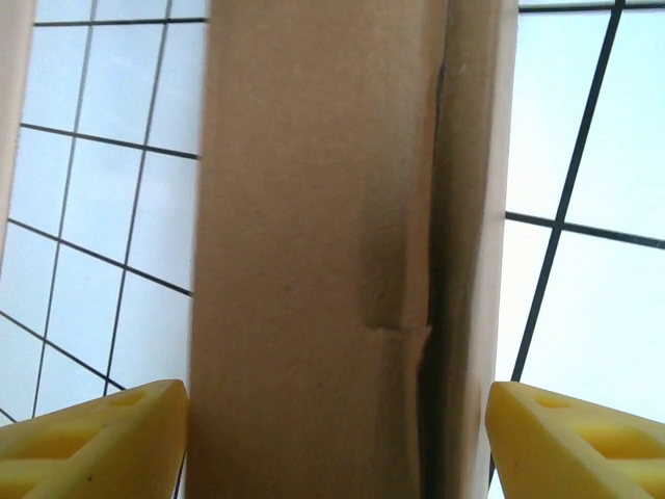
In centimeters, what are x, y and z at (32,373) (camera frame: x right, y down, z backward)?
(-29.7, 12.1, -40.6)

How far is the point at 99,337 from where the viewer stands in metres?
0.356

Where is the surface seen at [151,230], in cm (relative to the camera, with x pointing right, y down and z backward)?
(-14.3, -1.7, -32.5)

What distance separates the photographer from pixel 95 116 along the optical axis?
361 millimetres

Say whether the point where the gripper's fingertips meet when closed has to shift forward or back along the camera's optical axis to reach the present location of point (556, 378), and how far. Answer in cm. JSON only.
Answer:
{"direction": "forward", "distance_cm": 9.8}

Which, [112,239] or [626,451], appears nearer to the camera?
[626,451]

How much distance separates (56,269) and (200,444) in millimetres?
378

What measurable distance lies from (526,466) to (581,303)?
0.447 ft

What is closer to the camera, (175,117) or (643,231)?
(643,231)

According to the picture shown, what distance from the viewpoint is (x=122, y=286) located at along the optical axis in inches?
13.44

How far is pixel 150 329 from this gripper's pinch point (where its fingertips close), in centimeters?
27.4

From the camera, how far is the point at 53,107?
39.2cm

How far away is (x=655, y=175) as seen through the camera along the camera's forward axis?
0.175 meters

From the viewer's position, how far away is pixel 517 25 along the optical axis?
200mm

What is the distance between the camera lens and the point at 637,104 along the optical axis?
0.178m

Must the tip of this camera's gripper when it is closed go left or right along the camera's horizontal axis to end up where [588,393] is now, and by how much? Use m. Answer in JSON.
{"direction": "right", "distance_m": 0.116}

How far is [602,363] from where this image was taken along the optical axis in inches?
7.21

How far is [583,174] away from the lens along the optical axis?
188 mm

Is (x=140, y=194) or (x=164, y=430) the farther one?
(x=140, y=194)

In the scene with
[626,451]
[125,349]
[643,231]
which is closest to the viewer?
[626,451]

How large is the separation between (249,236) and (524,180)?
0.161 meters

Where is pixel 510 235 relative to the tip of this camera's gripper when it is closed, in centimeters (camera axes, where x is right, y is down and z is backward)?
(8.7, -4.2, -10.8)

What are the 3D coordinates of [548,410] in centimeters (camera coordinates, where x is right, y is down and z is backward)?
(4.1, 3.0, -7.6)

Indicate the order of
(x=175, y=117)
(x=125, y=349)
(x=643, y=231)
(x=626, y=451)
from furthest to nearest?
(x=125, y=349), (x=175, y=117), (x=643, y=231), (x=626, y=451)

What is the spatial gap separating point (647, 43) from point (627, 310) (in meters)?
0.116

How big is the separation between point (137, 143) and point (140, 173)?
0.025 metres

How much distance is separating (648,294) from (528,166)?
0.250 ft
